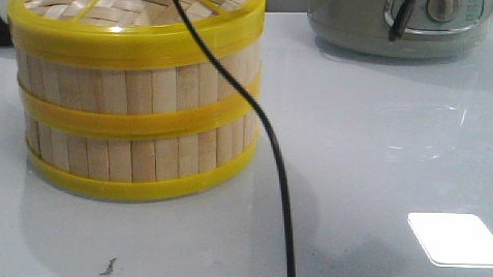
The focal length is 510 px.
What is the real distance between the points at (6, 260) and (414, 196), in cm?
31.5
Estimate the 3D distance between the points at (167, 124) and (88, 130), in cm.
6.0
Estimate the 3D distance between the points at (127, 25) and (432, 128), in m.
0.34
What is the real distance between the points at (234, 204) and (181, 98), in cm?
9.9
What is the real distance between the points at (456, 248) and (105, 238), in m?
0.25
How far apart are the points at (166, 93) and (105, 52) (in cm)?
5.3
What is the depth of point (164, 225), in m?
0.38
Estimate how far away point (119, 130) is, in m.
0.37
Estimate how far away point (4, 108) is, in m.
0.58
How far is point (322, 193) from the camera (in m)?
0.42
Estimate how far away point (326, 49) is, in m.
0.75
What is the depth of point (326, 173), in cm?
44.4
